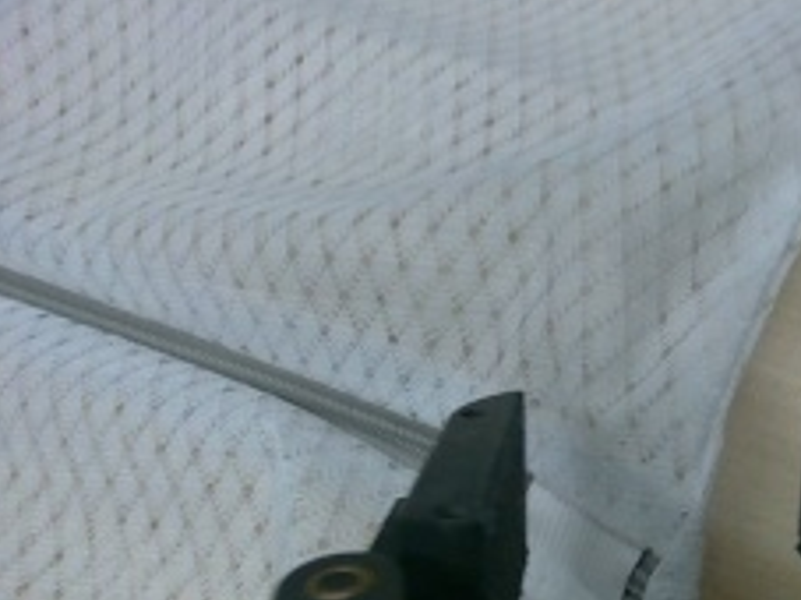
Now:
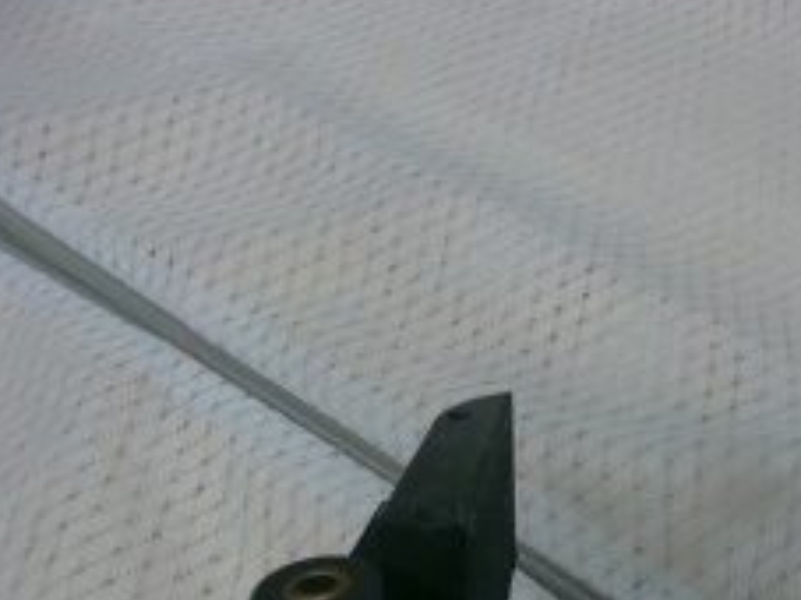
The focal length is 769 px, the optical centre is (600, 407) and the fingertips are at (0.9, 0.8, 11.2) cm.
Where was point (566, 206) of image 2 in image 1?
out of view
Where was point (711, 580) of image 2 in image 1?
[486, 356]
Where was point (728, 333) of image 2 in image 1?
[473, 66]
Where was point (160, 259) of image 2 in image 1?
out of view
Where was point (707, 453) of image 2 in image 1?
[475, 204]
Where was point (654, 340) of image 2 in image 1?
[388, 95]
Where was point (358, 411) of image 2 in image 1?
[44, 255]
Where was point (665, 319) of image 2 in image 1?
[396, 67]
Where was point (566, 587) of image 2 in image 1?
[330, 404]
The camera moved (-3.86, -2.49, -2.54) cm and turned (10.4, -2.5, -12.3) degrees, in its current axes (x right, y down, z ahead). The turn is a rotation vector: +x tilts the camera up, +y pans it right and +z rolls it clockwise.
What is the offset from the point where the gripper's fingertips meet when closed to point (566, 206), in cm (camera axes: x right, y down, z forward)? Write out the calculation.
In image 1: out of view, so can't triangulate
Depth ≈ 21.5 cm
Right of the camera = (x - centre x) * depth / focal length = (566 - 600) * 21.5 / 769 = -1.0 cm
Down from the camera = (y - centre y) * depth / focal length = (206 - 407) * 21.5 / 769 = -5.6 cm
From the fingertips = (right, down, depth) - fingertips = (-1.0, -5.6, 21.5) - (0.9, 0.8, 11.2) = (-1.9, -6.4, 10.3) cm
If I closed now, would that point be between the fingertips? no
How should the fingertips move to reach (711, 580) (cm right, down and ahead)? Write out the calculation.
In image 1: (486, 356)
Lens distortion: small
With the camera's turn undone = (486, 356) rotated by (-10.4, 2.5, 12.3) degrees = (518, 475)
Shift in x = 518 - 711 = -193 px
Pixels from centre = 518 - 600 = -82 px
Depth = (focal length * move right - pixels from centre * move ahead) / shift = (769 * (-3.86) - (-82) * (-2.54)) / (-193) = (-2968.34 - 208.28) / (-193) = -3176.62 / (-193) = 16.5 cm
Right of the camera = (x - centre x) * depth / focal length = (711 - 600) * 16.5 / 769 = 2.4 cm
Down from the camera = (y - centre y) * depth / focal length = (580 - 407) * 16.5 / 769 = 3.7 cm
From the fingertips = (right, down, depth) - fingertips = (2.4, 3.7, 16.5) - (0.9, 0.8, 11.2) = (1.5, 2.9, 5.3) cm
If I closed now, would that point be between the fingertips? no
